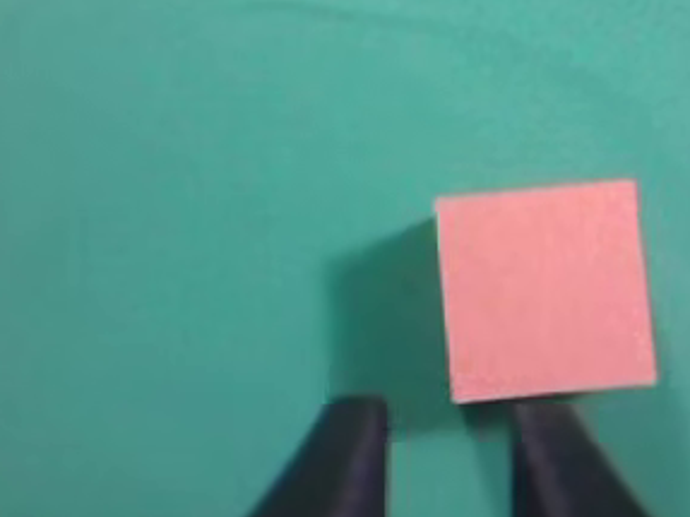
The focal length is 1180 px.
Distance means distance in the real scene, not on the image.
the spot at <268, 42> to the spot at <258, 92> straight line	0.4 in
the cube at <549, 289> to the spot at <595, 82> straight line	2.4 in
the spot at <18, 159> to the spot at <566, 422> straight line	5.9 in
the spot at <506, 460> to the spot at <349, 78> straight line	3.0 in
farther from camera (the cube at <549, 289> vs the spot at <258, 92>)	The spot at <258, 92>
